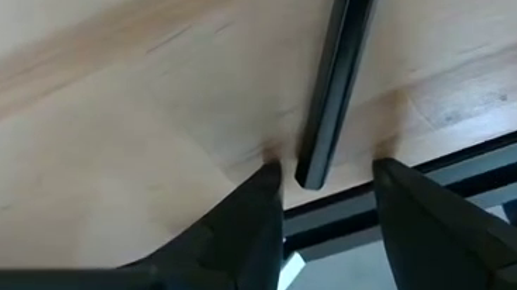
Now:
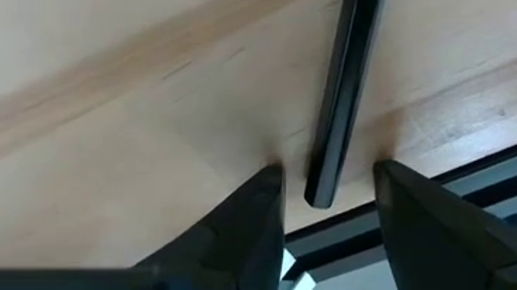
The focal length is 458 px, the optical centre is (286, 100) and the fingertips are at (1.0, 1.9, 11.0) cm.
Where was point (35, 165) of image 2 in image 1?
[20, 131]
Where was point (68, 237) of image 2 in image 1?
[57, 210]
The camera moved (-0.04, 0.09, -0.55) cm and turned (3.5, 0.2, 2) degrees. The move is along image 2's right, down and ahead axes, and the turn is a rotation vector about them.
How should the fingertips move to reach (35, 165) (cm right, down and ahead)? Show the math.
Match in image 1: (20, 131)
Lens distortion: small
With the camera's turn undone = (20, 131) rotated by (-3.5, -0.2, -2) degrees = (18, 169)
Shift in x = 18 - 35 = -17 px
Pixels from centre = 18 - 286 = -268 px
Depth = (focal length * move right - pixels from centre * move ahead) / shift = (458 * (-0.04) - (-268) * (-0.55)) / (-17) = (-18.32 - 147.4) / (-17) = -165.72 / (-17) = 9.7 cm
Right of the camera = (x - centre x) * depth / focal length = (35 - 286) * 9.7 / 458 = -5.3 cm
Down from the camera = (y - centre y) * depth / focal length = (165 - 100) * 9.7 / 458 = 1.4 cm
From the fingertips = (right, down, depth) - fingertips = (-5.3, 1.4, 9.7) - (1.0, 1.9, 11.0) = (-6.3, -0.5, -1.3) cm
Between the fingers? no
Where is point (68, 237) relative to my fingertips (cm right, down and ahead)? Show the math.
Match in image 1: (57, 210)
Lens distortion: small, but the point shifts too little to triangulate reliably
Depth: about 10.9 cm
Right of the camera = (x - centre x) * depth / focal length = (68 - 286) * 10.9 / 458 = -5.2 cm
Down from the camera = (y - centre y) * depth / focal length = (237 - 100) * 10.9 / 458 = 3.3 cm
From the fingertips = (right, down, depth) - fingertips = (-5.2, 3.3, 10.9) - (1.0, 1.9, 11.0) = (-6.2, 1.4, -0.1) cm
Between the fingers? no
